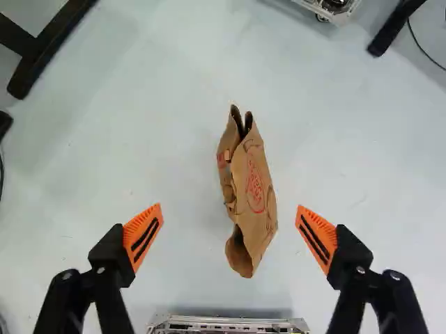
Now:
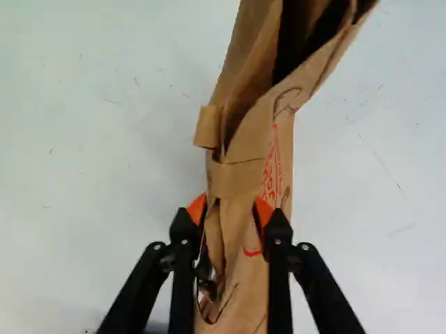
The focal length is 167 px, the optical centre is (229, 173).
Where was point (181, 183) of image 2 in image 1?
[208, 197]
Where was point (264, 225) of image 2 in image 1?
on the gripper
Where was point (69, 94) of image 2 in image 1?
[144, 160]
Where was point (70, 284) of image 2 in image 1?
[142, 282]
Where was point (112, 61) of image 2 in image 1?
[165, 140]
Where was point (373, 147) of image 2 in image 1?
[314, 155]
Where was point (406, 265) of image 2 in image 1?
[372, 228]
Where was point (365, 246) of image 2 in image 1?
[334, 218]
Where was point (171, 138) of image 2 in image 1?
[199, 172]
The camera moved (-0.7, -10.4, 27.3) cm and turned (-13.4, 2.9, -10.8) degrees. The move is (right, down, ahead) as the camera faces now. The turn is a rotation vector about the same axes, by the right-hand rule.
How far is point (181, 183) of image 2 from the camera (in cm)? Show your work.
Same point in image 1: (208, 197)
Lens distortion: small
Corrected for the turn = (208, 197) rotated by (13.4, -2.9, 10.8) degrees = (199, 153)
Shift in y = 153 − 183 = -30 px
Pixels from centre = 153 − 173 = -20 px
Depth = (focal length × move down − pixels from centre × move ahead) ÷ shift = (167 × (-10.4) − (-20) × 27.3) ÷ (-30) = (-1736.8 − (-546)) ÷ (-30) = -1190.8 ÷ (-30) = 39.7 cm
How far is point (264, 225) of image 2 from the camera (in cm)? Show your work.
Same point in image 1: it moves with the camera, so can't triangulate
Depth by eye ≈ 14.0 cm
